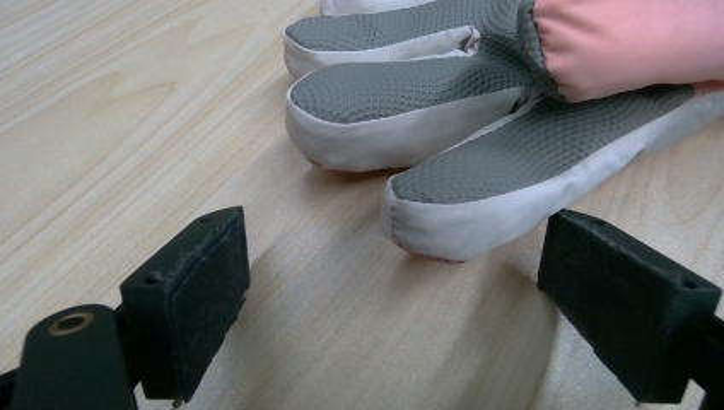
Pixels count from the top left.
Operator: Which one is deeper in the image, the spot at pixel (367, 327) or the spot at pixel (668, 164)?
Robot: From the camera's viewpoint, the farther of the spot at pixel (668, 164) and the spot at pixel (367, 327) is the spot at pixel (668, 164).
Operator: How far do you reckon the spot at pixel (326, 62) is from the spot at pixel (361, 169)?
Robot: Going straight from the spot at pixel (326, 62) to the spot at pixel (361, 169) covers 3.5 cm.
Operator: How far into the scene is the spot at pixel (297, 393), counting from the camera?
Robot: The distance from the camera to the spot at pixel (297, 393) comes out to 9.1 cm.
Operator: Who's closer to the camera, the spot at pixel (361, 169) or the spot at pixel (224, 137)?
Robot: Comparing the spot at pixel (361, 169) and the spot at pixel (224, 137), the smaller distance from the camera belongs to the spot at pixel (361, 169).
Operator: What is the depth value of the spot at pixel (304, 140)?
Robot: The z-distance from the camera to the spot at pixel (304, 140) is 9.9 cm.
Operator: Judge whether the spot at pixel (326, 62) lies more than 4.8 cm away from the camera. Write 1 for yes and 0 for no.
Robot: 1
Operator: how far apart the spot at pixel (304, 140) and the spot at pixel (367, 327)
Robot: The real-world distance between the spot at pixel (304, 140) and the spot at pixel (367, 327) is approximately 5.3 cm.
